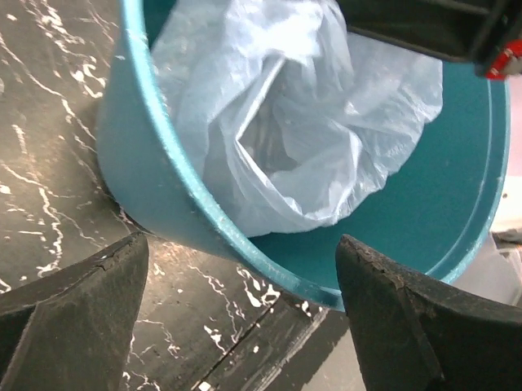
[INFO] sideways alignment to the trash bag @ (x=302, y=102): right: 1.2 inches
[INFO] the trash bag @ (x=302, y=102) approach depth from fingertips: 2.8 inches
